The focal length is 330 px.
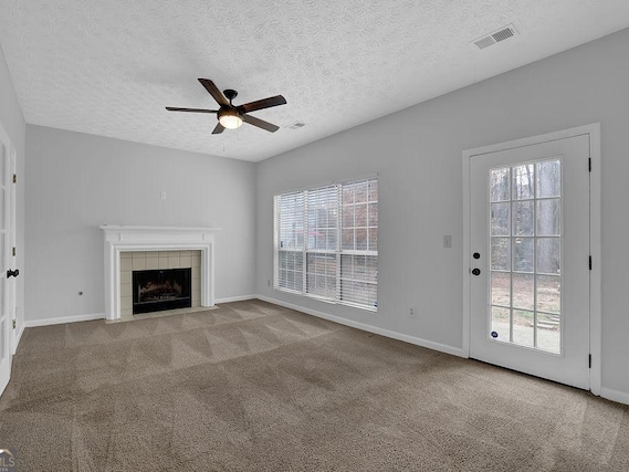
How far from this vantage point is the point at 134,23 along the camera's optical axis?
238cm

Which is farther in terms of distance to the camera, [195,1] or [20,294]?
[20,294]

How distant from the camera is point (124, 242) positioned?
16.2 feet

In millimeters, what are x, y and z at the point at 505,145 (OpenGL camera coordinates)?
(1794, 855, -3219)

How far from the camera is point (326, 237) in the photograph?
520cm

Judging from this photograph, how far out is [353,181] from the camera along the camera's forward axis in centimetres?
472

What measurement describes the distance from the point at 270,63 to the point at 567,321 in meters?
3.38

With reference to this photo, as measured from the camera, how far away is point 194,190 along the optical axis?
5.89 metres

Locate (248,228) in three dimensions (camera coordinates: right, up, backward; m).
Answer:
(-1.34, 0.16, -6.60)

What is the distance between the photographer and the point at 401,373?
10.2 feet

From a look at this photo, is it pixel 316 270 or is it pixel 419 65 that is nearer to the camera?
pixel 419 65

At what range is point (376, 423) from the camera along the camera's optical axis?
225 cm

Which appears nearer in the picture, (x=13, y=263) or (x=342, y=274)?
(x=13, y=263)

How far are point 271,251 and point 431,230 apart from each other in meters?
3.27

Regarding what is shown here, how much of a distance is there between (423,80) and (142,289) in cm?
504

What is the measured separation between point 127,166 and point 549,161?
18.1ft

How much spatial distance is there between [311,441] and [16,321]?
3611 mm

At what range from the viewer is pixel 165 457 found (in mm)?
1848

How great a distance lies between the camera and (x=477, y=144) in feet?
11.3

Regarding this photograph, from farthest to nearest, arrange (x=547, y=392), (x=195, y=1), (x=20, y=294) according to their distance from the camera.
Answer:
(x=20, y=294)
(x=547, y=392)
(x=195, y=1)

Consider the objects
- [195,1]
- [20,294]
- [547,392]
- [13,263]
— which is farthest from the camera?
[20,294]

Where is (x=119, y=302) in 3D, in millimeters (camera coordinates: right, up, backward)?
(-2991, -1016, -4959)

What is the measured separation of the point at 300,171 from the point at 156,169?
2.42 meters
